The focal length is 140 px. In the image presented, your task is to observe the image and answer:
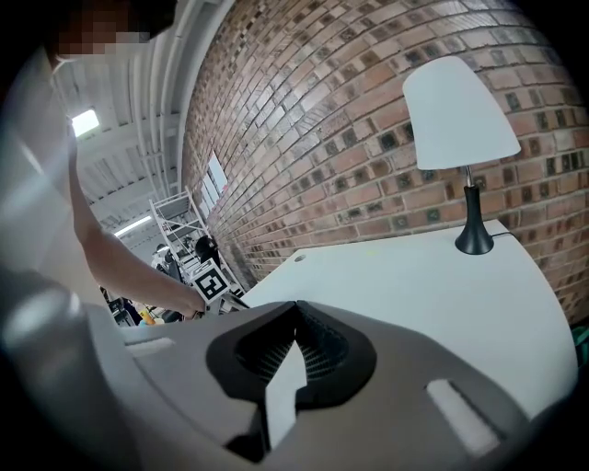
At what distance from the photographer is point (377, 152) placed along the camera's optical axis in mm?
331

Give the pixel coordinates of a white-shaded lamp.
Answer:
[459, 120]

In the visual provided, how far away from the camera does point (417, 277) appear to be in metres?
0.226

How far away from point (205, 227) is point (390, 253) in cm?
232.4

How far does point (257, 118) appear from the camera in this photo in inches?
20.57

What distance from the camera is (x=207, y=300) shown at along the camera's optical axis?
24.4cm

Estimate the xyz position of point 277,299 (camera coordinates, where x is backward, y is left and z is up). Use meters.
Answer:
(-0.399, 0.057, -0.201)

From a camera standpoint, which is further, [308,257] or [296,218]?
[296,218]

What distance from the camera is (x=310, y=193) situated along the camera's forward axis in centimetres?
54.8

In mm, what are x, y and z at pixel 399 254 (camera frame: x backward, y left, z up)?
(-320, -279, -55)

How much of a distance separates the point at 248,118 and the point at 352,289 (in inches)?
32.71

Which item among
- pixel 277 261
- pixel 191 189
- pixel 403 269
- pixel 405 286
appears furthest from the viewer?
pixel 191 189

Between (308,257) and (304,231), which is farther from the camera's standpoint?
(304,231)

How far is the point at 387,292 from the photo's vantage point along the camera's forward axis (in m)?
0.238

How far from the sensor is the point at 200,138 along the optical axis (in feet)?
3.132

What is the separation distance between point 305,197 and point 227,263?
2.045 m

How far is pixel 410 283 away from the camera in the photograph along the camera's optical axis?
0.733 feet

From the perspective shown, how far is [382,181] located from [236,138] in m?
0.778
